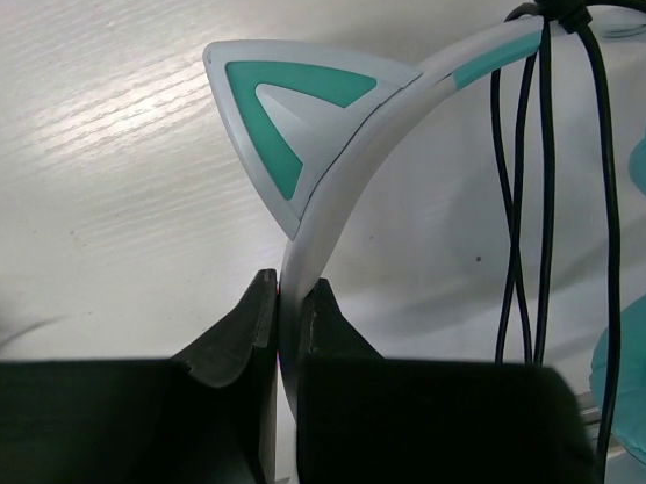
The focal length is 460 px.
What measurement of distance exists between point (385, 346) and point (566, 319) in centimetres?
9.9

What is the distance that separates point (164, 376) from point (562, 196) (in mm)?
228

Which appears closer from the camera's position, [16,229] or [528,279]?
[16,229]

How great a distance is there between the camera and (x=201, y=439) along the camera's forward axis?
0.051m

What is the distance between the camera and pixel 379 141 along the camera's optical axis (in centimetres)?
11.2

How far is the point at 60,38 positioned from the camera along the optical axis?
0.609ft

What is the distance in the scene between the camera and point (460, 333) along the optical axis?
0.249 meters

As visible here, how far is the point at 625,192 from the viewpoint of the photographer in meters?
0.223

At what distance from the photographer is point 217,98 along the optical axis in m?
0.110

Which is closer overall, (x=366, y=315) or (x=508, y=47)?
(x=508, y=47)

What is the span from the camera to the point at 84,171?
20.6 centimetres

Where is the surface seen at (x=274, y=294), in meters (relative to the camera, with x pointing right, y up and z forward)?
(-0.013, -0.014, 0.123)

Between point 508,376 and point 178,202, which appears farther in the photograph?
point 178,202

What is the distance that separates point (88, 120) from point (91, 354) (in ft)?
0.409

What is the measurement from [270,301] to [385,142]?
0.049 metres

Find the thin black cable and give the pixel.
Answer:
[548,182]

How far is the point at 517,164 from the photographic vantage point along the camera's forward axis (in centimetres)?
21.1

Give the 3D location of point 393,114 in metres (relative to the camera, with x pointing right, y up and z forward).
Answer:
(0.017, 0.031, 0.109)
